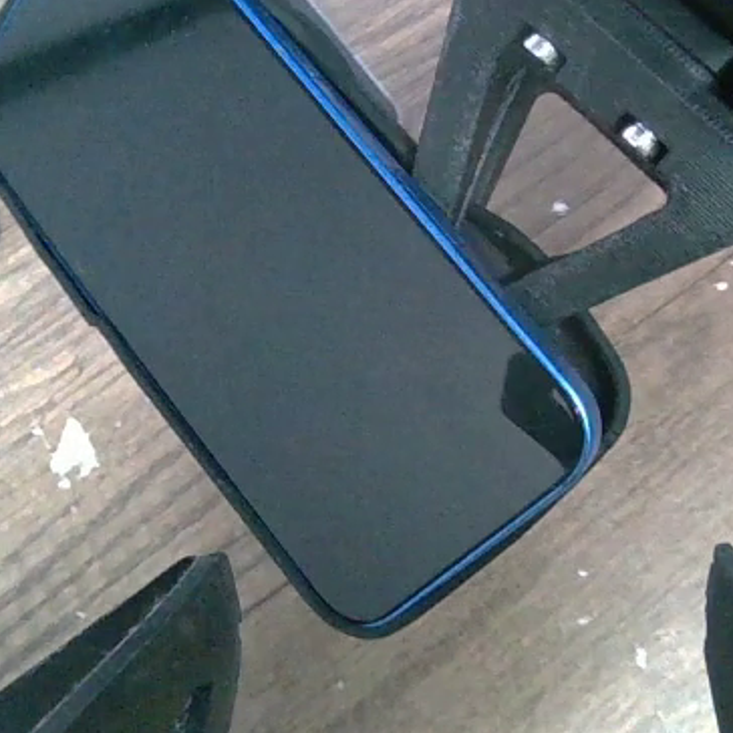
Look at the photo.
Input: Shifting the gripper to the camera's left: is that moving closer to the phone at <258, 327>?
Output: Yes
Input: If the gripper needs to retreat from the phone at <258, 327>, does it go left or right from the camera's viewpoint?
Output: Right
